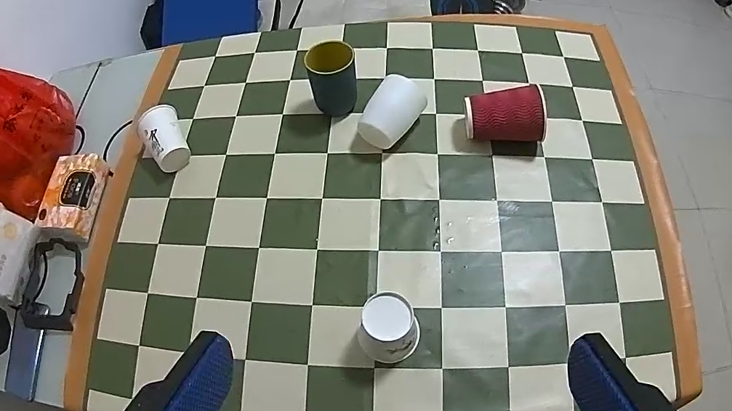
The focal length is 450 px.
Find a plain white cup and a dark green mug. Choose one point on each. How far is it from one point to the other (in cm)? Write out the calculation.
Plain white cup: at (392, 110), depth ≈ 62.0 cm
Dark green mug: at (331, 78), depth ≈ 61.5 cm
Offset in the image plane ≈ 9.9 cm
Depth offset = 62.0 - 61.5 = 0.5 cm
Total distance = √(offset in the image plane² + depth offset²) = √(9.9² + 0.5²) = 9.9 cm
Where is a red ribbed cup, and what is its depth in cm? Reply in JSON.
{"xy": [506, 112], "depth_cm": 60.9}
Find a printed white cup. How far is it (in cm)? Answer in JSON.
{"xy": [164, 138], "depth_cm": 62.0}
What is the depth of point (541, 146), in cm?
66.4
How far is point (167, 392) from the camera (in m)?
0.088
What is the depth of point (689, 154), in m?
1.568
